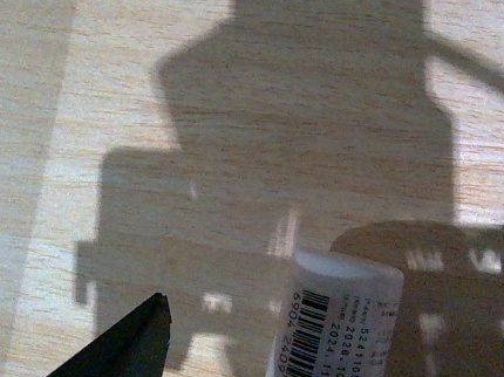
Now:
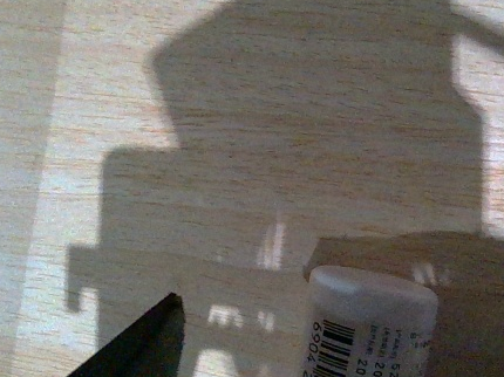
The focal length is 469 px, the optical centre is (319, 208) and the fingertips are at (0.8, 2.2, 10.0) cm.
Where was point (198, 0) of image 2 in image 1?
[198, 10]
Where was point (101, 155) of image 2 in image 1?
[103, 146]
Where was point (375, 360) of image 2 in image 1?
[347, 324]
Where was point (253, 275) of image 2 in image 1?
[242, 258]
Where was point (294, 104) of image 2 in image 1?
[282, 105]
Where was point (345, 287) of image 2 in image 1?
[322, 263]
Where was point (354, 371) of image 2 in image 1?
[328, 334]
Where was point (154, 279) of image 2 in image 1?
[149, 260]
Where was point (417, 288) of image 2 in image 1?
[386, 266]
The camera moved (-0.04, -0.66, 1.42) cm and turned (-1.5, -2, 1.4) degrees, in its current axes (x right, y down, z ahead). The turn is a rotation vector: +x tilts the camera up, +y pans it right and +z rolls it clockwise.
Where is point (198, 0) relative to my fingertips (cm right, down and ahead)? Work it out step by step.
Match in image 1: (198, 10)
Lens distortion: small
Corrected for the turn = (198, 10) rotated by (1.5, 2, -1.4) degrees = (209, 0)
Shift in x = 209 − 198 = 11 px
Pixels from centre = 209 − 319 = -110 px
Depth = (focal length × move right − pixels from centre × move ahead) / shift = (469 × (-0.04) − (-110) × 1.42) / 11 = (-18.76 − (-156.2)) / 11 = 137.44 / 11 = 12.5 cm
Right of the camera = (x − centre x) × depth / focal length = (198 − 319) × 12.5 / 469 = -3.2 cm
Down from the camera = (y − centre y) × depth / focal length = (0 − 208) × 12.5 / 469 = -5.5 cm
From the fingertips = (right, down, depth) − fingertips = (-3.2, -5.5, 12.5) − (0.8, 2.2, 10.0) = (-4.0, -7.7, 2.5) cm
Between the fingers? no
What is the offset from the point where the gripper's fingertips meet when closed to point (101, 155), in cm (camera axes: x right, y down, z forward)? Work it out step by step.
Match in image 1: (103, 146)
Lens distortion: small
Corrected for the turn = (103, 146) rotated by (1.5, 2, -1.4) degrees = (120, 140)
Shift in x = 120 − 101 = 19 px
Pixels from centre = 120 − 319 = -199 px
Depth = (focal length × move right − pixels from centre × move ahead) / shift = (469 × (-0.04) − (-199) × 1.42) / 19 = (-18.76 − (-282.58)) / 19 = 263.82 / 19 = 13.9 cm
Right of the camera = (x − centre x) × depth / focal length = (101 − 319) × 13.9 / 469 = -6.5 cm
Down from the camera = (y − centre y) × depth / focal length = (155 − 208) × 13.9 / 469 = -1.6 cm
From the fingertips = (right, down, depth) − fingertips = (-6.5, -1.6, 13.9) − (0.8, 2.2, 10.0) = (-7.3, -3.8, 3.9) cm
Between the fingers? no
